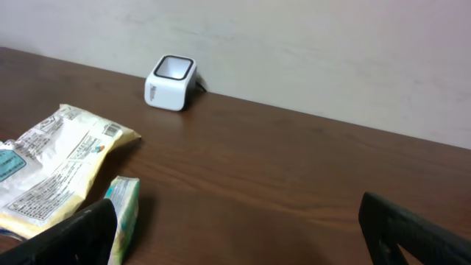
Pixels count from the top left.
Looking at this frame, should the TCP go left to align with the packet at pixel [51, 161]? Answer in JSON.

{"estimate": true}

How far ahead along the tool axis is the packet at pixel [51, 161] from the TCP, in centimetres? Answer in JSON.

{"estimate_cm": 17.4}

